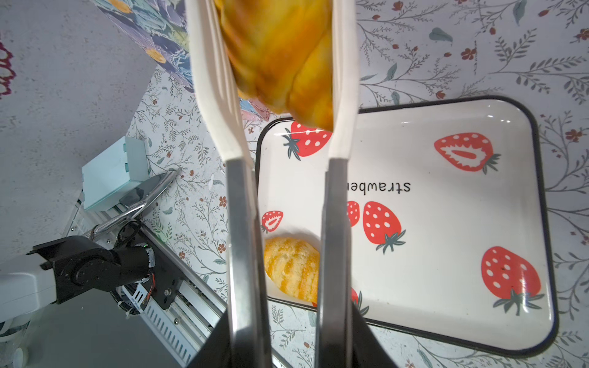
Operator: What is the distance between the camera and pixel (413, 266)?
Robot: About 10.2 inches
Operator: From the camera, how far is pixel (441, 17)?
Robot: About 11.6 inches
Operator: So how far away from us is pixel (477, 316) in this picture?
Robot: About 9.1 inches
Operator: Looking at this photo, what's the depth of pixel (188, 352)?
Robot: About 14.0 inches
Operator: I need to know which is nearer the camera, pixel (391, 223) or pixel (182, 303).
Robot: Pixel (391, 223)
